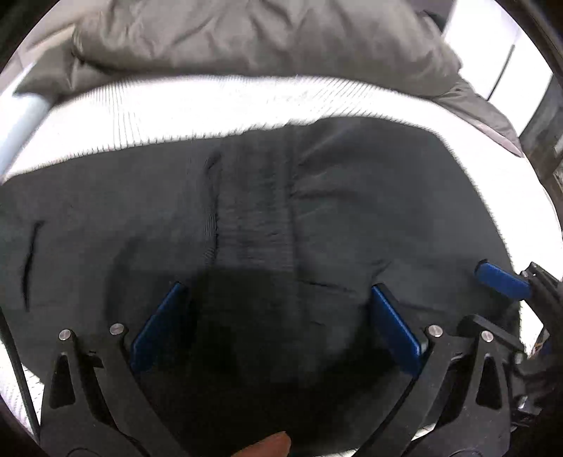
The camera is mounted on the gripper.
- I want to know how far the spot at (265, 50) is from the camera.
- 32 centimeters
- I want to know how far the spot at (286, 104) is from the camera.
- 32 centimeters
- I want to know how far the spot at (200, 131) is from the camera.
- 26 centimeters
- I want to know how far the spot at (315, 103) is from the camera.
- 33 centimeters
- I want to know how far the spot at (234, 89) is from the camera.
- 34 centimeters
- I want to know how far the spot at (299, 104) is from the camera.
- 32 centimeters
